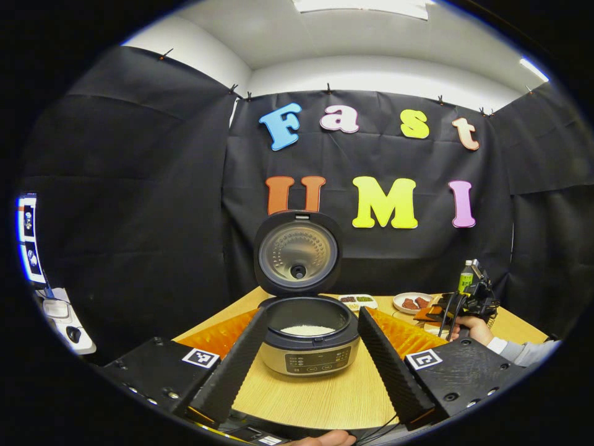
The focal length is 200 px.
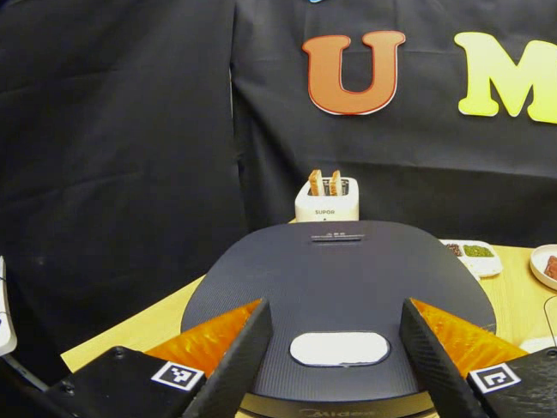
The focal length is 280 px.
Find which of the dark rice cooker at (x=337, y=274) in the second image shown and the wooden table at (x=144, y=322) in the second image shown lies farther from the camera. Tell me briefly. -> The wooden table is further away.
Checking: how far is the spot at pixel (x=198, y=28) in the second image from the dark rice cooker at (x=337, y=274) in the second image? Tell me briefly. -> approx 90.1 centimeters
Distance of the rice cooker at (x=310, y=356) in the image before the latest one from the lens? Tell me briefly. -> Approximately 26.2 centimeters.
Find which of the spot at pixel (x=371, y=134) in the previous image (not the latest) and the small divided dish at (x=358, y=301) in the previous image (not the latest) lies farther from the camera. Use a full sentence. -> The spot at pixel (x=371, y=134) in the previous image (not the latest) sits farther back.
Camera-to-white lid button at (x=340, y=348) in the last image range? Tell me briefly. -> Maybe 12.6 centimeters.
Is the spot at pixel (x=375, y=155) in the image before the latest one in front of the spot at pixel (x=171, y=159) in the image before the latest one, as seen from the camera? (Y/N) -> N
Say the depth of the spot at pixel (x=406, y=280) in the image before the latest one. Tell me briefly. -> About 82.5 centimeters from the camera.
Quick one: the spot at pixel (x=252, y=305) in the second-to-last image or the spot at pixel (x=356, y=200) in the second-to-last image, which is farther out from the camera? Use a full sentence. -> The spot at pixel (x=356, y=200) in the second-to-last image is further.
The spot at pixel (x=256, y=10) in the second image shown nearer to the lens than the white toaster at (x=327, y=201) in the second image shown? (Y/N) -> N
